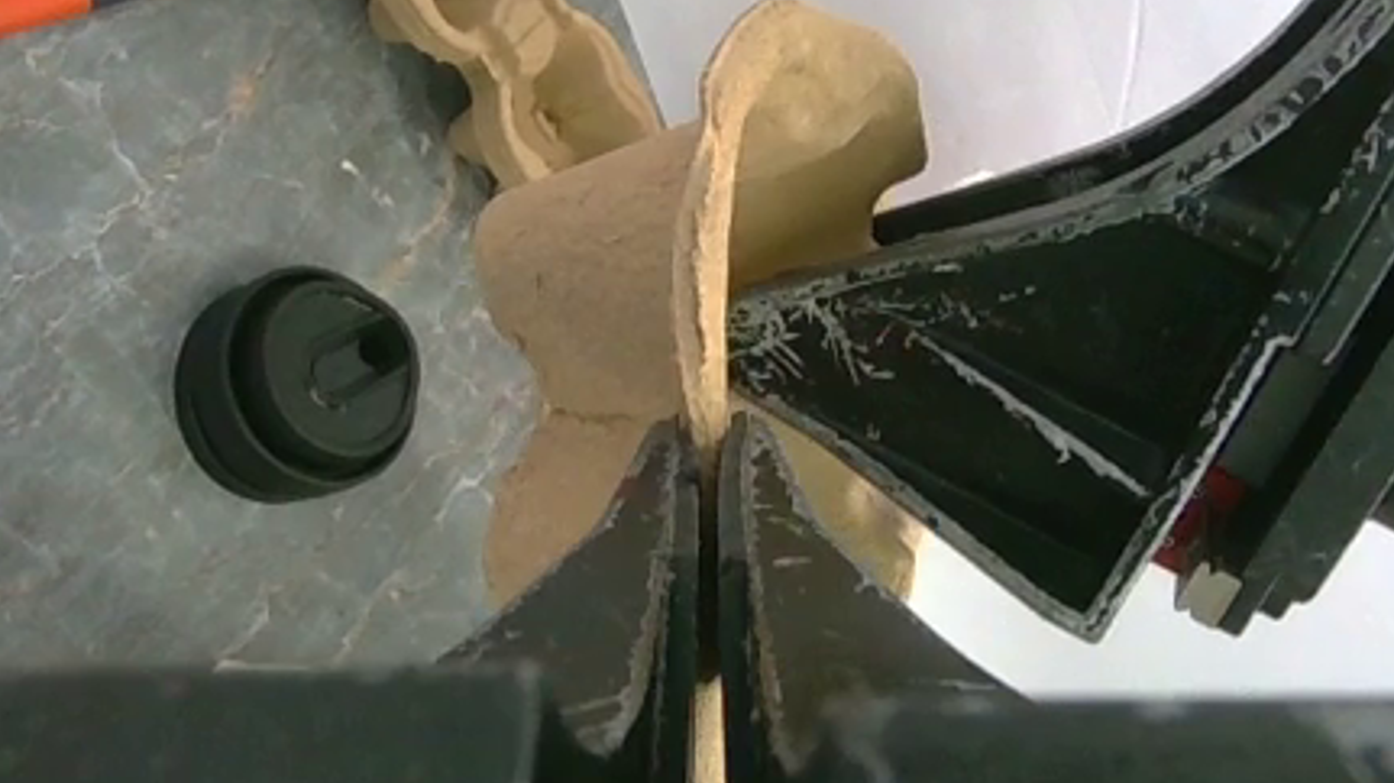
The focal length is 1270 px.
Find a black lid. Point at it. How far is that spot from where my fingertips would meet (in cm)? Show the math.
Where the fingertips would meet: at (712, 448), depth ≈ 14.9 cm
Black lid: at (295, 367), depth ≈ 47.2 cm
Ahead = object depth - fingertip depth = 47.2 - 14.9 = 32.3 cm
Right of the fingertips ≈ -15.9 cm
Down from the fingertips ≈ 1.0 cm
Total distance = √(ahead² + right² + down²) = √(32.3² + (-15.9)² + 1.0²) = 36.0 cm
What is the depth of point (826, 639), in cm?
8.5
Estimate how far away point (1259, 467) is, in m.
0.183
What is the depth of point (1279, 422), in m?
0.179
